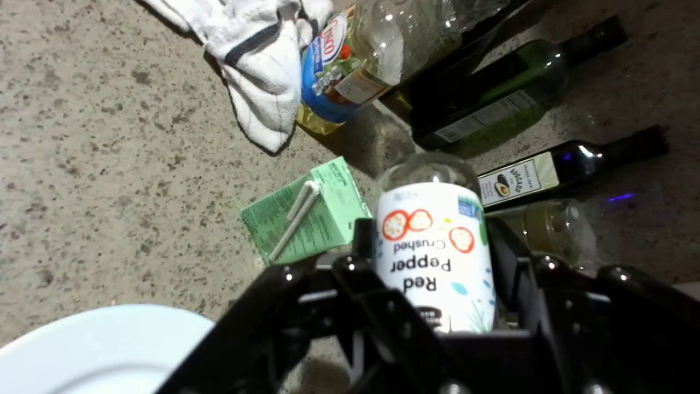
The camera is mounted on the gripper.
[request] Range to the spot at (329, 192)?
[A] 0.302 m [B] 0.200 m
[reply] A
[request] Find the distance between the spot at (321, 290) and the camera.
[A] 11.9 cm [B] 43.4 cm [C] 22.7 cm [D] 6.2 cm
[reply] A
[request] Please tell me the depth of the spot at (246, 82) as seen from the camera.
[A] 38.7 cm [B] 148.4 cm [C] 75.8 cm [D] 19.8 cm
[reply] A
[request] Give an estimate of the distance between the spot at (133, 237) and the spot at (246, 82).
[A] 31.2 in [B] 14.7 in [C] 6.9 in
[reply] C
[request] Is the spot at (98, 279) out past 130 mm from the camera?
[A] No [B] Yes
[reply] B
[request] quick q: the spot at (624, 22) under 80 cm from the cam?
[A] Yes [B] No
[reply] A
